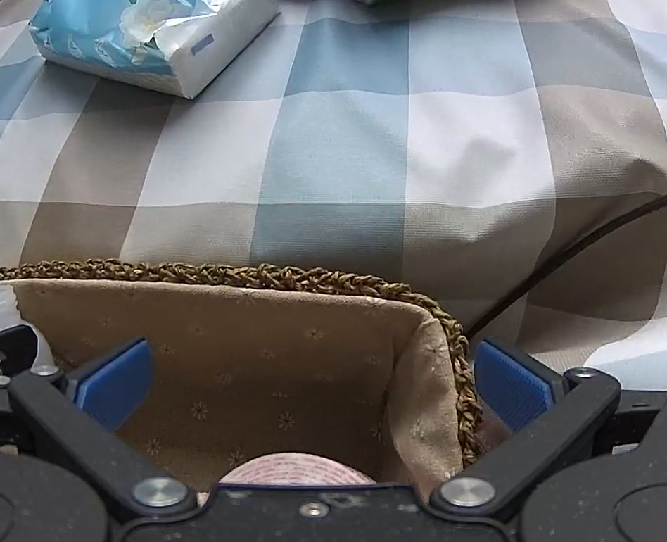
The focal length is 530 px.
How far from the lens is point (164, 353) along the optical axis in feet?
0.692

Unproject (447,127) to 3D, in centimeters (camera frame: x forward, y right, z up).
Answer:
(22.6, 5.2, 6.3)

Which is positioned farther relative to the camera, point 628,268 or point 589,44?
point 589,44

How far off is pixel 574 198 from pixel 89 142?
0.797 ft

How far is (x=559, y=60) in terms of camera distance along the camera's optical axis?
23.5 centimetres

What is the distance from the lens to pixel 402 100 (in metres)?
0.236

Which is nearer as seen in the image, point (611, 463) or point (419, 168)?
point (611, 463)

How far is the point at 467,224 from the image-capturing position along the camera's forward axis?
0.699 feet

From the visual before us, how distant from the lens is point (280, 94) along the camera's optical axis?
0.250m

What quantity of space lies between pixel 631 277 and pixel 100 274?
0.764 feet

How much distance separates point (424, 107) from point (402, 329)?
106 mm

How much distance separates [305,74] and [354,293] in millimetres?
127

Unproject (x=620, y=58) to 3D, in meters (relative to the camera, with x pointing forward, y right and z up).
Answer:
(0.229, 0.152, 0.106)

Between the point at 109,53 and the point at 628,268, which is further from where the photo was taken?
the point at 109,53

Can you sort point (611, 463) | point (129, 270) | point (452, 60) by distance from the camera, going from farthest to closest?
point (452, 60) → point (129, 270) → point (611, 463)

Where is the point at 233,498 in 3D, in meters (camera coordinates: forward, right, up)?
(0.063, -0.013, -0.030)

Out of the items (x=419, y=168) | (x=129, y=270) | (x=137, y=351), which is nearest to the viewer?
(x=137, y=351)

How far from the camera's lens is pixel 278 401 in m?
0.216

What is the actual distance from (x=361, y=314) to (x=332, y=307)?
0.43 inches

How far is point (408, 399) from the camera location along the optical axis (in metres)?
0.189

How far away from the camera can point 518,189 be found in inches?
8.32

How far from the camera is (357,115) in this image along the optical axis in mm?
236

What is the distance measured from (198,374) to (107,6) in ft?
0.639
